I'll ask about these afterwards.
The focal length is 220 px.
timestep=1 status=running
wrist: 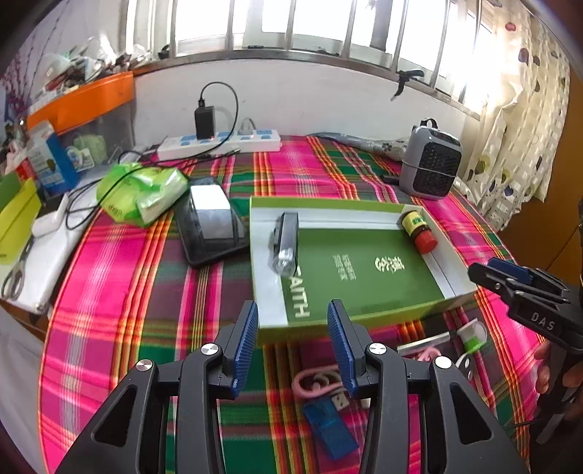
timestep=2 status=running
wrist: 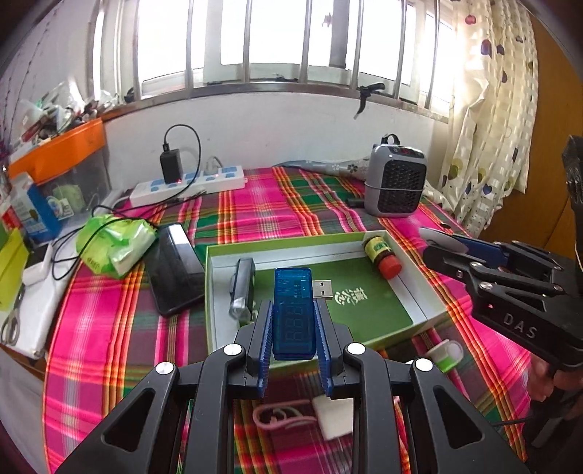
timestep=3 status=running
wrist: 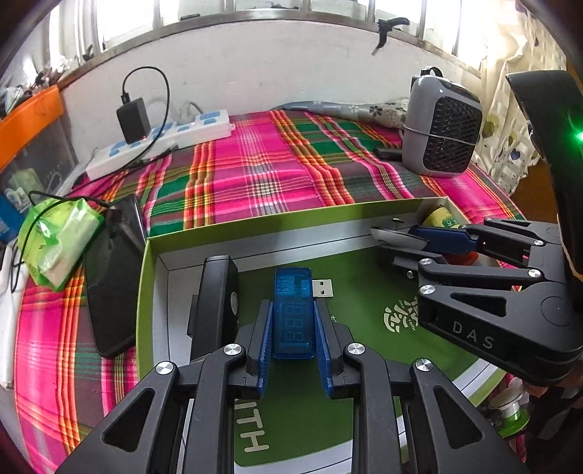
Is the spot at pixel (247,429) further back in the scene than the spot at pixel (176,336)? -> no
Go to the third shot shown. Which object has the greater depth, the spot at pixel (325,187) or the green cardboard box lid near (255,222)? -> spot at pixel (325,187)
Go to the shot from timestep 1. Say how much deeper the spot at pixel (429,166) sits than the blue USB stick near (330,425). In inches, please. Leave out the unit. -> 7.4
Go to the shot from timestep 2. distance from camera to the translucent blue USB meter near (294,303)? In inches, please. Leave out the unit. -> 4.6
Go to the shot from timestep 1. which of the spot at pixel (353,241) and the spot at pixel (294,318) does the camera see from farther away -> spot at pixel (353,241)
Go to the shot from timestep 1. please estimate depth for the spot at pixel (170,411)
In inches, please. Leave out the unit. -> 4.8
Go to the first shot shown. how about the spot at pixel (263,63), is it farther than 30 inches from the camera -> no
